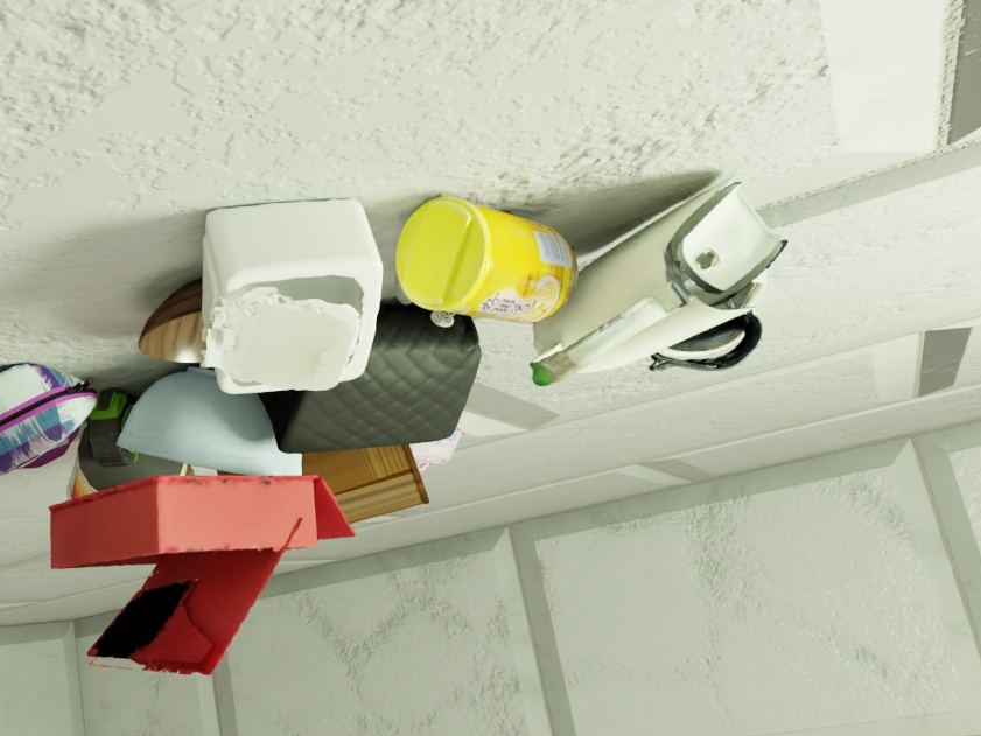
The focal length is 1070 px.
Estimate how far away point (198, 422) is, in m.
0.833
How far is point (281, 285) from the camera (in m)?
0.553
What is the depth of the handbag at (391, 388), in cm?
82.0
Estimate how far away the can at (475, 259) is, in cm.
65.7
